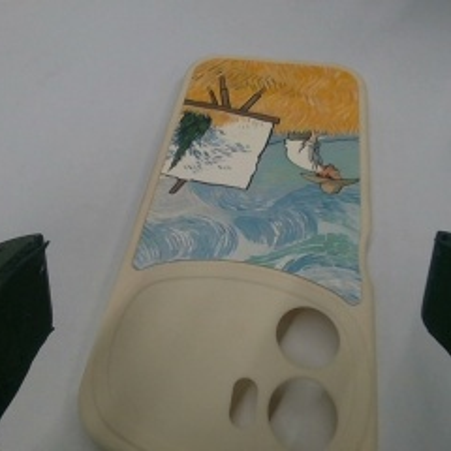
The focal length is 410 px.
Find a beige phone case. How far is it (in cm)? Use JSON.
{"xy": [232, 367], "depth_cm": 11.6}
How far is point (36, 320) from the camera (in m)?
0.084
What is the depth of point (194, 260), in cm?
13.7
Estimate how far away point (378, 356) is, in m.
0.127
